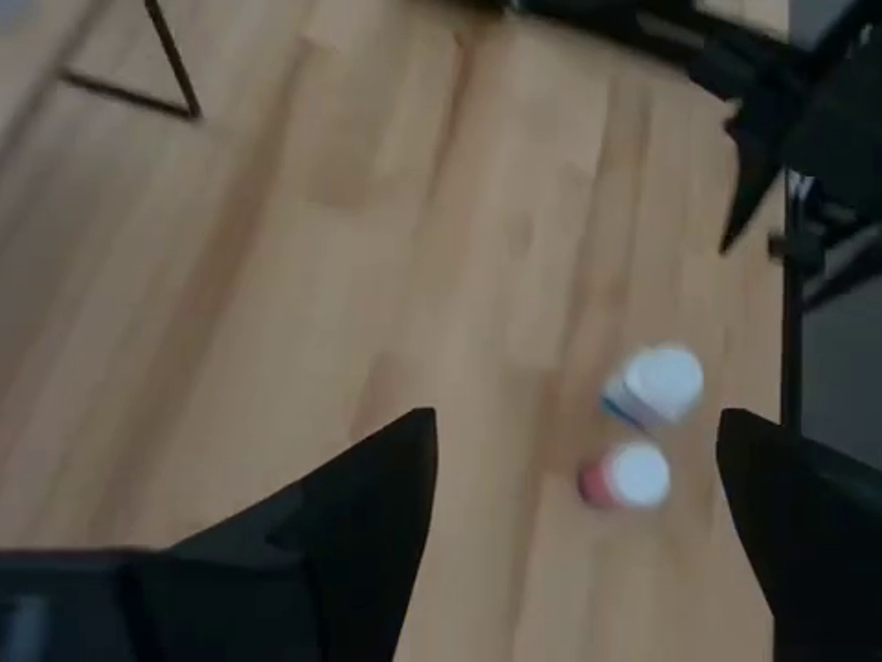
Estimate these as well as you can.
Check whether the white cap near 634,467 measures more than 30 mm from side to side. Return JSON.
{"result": true}
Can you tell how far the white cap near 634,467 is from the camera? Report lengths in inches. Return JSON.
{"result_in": 15.0}
